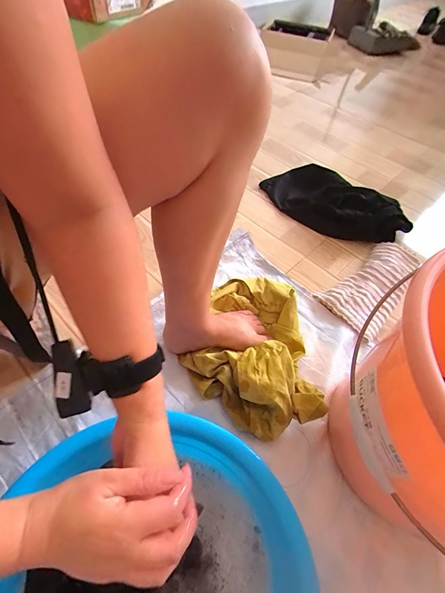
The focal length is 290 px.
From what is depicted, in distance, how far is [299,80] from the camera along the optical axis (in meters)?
1.30

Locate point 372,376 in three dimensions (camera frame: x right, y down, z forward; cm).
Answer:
(17.4, 9.3, 33.3)

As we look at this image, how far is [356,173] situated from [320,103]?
43.0 centimetres

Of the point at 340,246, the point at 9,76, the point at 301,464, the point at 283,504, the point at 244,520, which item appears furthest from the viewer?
the point at 340,246

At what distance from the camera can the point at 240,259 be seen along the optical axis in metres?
0.64

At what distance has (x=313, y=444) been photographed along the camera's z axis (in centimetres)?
45.7

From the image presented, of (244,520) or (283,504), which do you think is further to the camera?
(244,520)

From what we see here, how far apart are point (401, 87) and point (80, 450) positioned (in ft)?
5.72

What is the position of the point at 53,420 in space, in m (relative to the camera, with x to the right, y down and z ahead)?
(-0.264, 0.194, 0.449)

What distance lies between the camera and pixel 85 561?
0.22 m

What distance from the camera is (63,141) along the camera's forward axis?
0.18m

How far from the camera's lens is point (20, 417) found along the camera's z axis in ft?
1.48

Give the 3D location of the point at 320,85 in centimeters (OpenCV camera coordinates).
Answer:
(45.7, -98.0, 133.8)

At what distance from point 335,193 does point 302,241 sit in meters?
0.17

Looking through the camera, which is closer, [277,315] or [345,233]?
[277,315]

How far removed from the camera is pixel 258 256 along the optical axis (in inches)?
25.60

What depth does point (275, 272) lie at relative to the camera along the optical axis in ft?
2.13

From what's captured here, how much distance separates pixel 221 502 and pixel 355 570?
0.19 metres

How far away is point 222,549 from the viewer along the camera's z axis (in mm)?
357

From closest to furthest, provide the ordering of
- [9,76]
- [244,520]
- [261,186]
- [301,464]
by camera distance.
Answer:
[9,76] < [244,520] < [301,464] < [261,186]

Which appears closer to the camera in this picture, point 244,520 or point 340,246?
point 244,520

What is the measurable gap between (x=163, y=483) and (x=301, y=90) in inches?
62.08

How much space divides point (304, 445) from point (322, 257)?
0.42m
